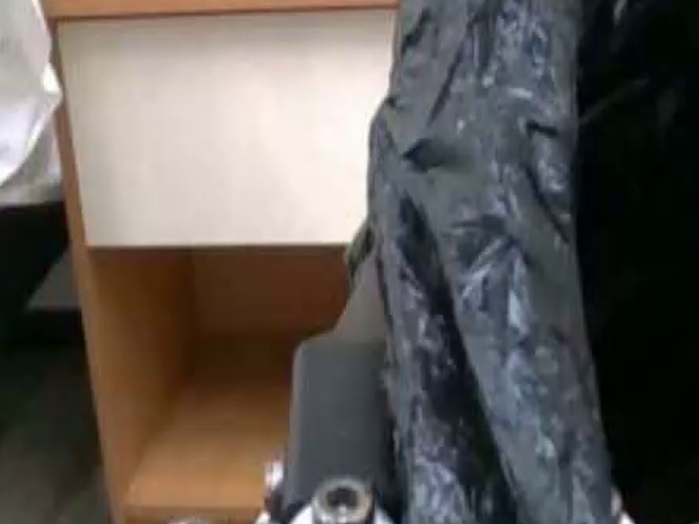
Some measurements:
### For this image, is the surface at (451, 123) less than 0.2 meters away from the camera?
yes

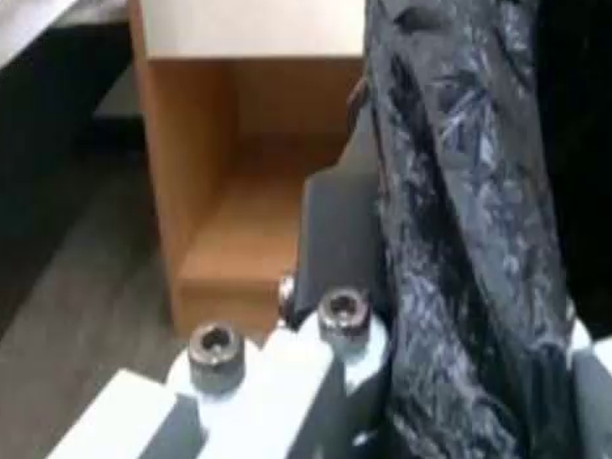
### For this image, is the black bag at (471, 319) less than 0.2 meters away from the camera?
yes

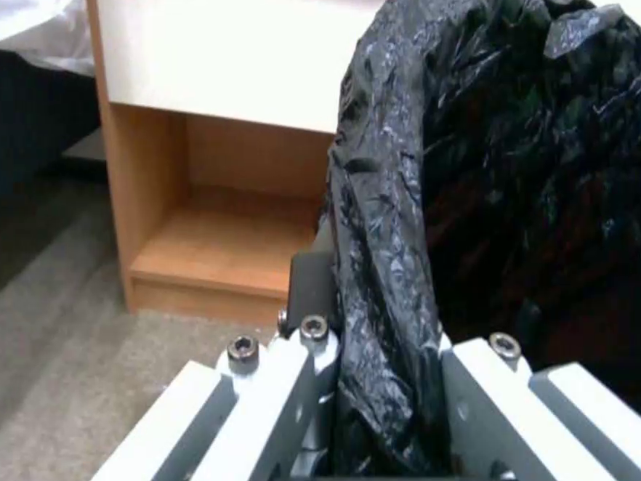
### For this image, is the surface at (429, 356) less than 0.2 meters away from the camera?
yes

